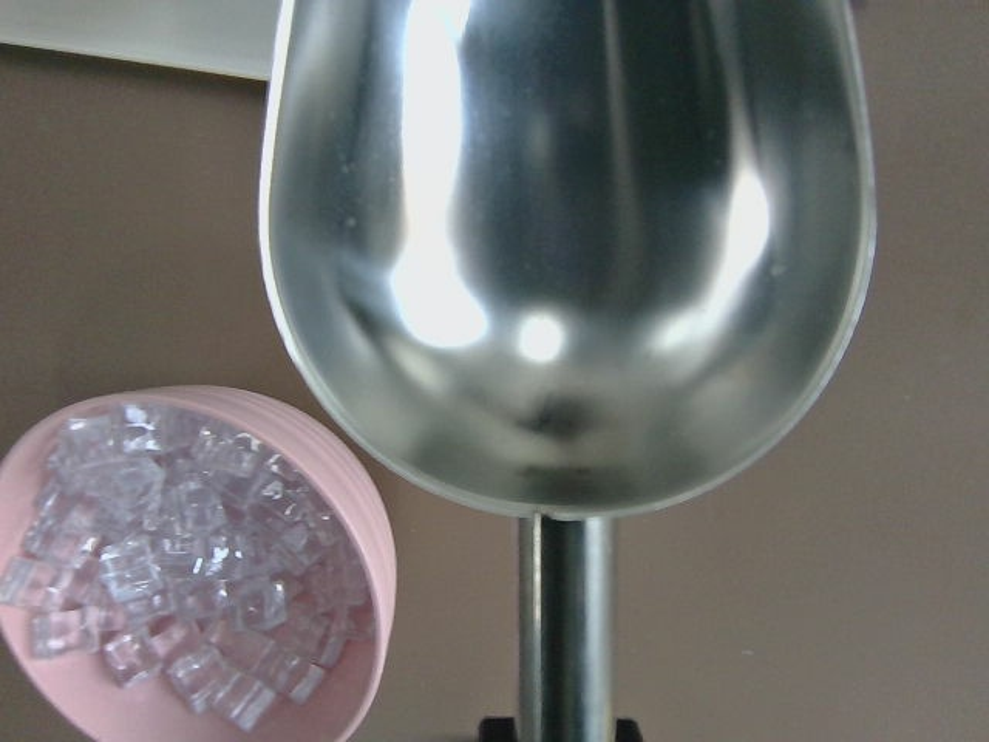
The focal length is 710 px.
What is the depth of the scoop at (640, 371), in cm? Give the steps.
True size ~ 9.9 cm
Opposite edges: (300, 371), (832, 371)
Apparent size = 832 - 300 = 532 px
Depth = focal length * true size / apparent size = 710 * 9.9 / 532 = 13.2 cm
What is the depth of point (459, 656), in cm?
42.0
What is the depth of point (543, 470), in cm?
13.0
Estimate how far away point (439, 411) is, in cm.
13.5
